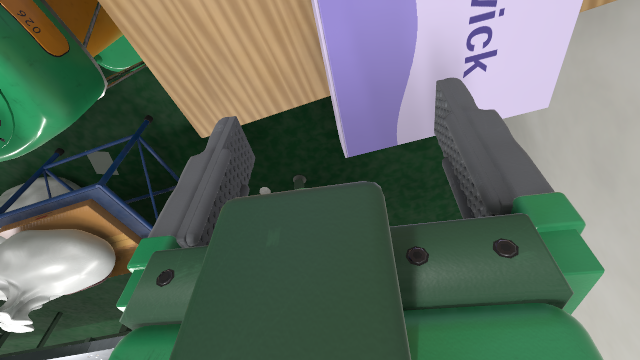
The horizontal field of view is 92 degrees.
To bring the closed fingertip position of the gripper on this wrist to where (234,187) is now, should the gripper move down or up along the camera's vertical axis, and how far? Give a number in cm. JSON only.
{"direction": "down", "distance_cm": 3.2}

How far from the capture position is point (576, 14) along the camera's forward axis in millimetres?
243

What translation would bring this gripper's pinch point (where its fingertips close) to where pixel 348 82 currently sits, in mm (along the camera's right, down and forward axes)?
(15, -52, 100)

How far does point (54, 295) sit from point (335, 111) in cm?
145.4

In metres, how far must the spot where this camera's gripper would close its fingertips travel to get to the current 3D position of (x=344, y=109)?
0.12

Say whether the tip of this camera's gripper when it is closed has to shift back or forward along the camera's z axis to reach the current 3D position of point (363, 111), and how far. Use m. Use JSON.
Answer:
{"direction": "forward", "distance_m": 0.120}

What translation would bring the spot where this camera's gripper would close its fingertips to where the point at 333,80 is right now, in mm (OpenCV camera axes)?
(3, -53, 98)

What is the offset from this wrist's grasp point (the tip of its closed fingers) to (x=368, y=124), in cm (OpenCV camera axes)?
(3.7, -2.2, 13.0)

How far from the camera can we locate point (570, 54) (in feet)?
2.13

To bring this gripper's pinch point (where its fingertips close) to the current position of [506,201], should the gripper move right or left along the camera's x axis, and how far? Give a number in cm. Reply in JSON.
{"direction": "right", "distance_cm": 4.3}

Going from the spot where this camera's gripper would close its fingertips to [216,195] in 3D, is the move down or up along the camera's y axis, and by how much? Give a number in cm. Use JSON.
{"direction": "down", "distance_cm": 3.5}

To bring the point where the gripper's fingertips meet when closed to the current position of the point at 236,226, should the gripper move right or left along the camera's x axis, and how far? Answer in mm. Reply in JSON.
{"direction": "left", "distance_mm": 23}

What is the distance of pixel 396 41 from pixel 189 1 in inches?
9.53

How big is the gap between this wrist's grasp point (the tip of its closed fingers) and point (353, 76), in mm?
114

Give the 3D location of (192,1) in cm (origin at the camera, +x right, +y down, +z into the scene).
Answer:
(-13.9, -19.5, 33.9)

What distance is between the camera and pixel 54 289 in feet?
3.62

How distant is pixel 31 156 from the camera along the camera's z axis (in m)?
1.51

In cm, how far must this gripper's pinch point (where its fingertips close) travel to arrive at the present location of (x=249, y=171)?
5.1

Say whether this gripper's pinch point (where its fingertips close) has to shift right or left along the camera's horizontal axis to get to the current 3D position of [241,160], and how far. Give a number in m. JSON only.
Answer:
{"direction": "left", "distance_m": 0.047}

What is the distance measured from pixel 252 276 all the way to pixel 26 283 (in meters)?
1.47
